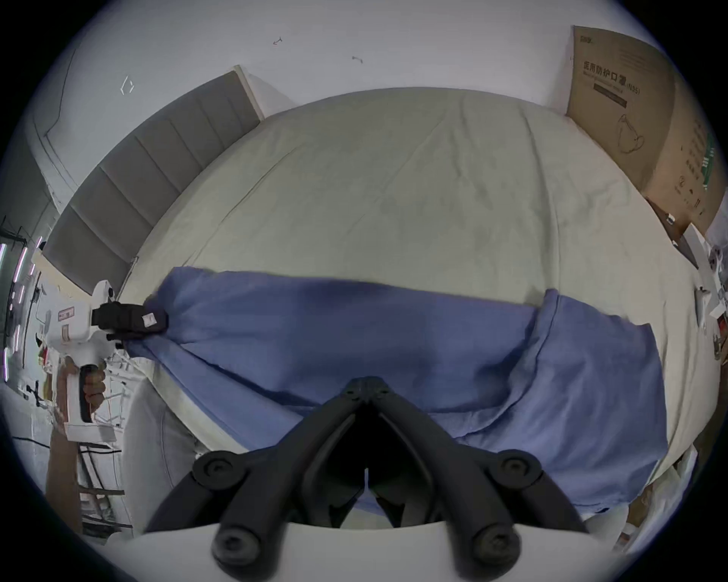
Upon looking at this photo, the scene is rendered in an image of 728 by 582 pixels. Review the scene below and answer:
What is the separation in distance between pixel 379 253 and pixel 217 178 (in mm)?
574

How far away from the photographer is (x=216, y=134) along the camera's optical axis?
24.39 inches

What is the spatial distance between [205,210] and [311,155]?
0.261 m

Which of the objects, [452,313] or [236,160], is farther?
[236,160]

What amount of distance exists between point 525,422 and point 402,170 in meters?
0.323

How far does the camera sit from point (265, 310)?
20.3cm

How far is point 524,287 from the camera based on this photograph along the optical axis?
0.163 metres

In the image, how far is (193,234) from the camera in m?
0.335

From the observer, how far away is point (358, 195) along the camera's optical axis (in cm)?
26.4

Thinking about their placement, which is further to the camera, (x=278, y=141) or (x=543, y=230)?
(x=278, y=141)

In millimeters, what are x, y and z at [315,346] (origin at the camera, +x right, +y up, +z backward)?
(-41, -47, -177)

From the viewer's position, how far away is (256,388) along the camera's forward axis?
16.5cm

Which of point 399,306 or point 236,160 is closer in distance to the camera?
point 399,306

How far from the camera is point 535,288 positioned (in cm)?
15.9

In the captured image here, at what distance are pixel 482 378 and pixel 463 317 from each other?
0.051 metres

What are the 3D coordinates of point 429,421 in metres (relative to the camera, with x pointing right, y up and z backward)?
(0.023, -0.046, -0.065)

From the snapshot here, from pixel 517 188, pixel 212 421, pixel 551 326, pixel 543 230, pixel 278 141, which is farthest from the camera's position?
pixel 278 141

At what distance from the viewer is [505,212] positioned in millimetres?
206

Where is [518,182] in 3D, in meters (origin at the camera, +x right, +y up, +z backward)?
(0.219, 0.154, -0.227)

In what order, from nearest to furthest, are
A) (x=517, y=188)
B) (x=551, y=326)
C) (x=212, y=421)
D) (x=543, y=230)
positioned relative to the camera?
(x=551, y=326) < (x=212, y=421) < (x=543, y=230) < (x=517, y=188)

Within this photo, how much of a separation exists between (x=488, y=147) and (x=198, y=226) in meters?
0.572

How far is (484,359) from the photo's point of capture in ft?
0.461

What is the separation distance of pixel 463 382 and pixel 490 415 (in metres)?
0.033
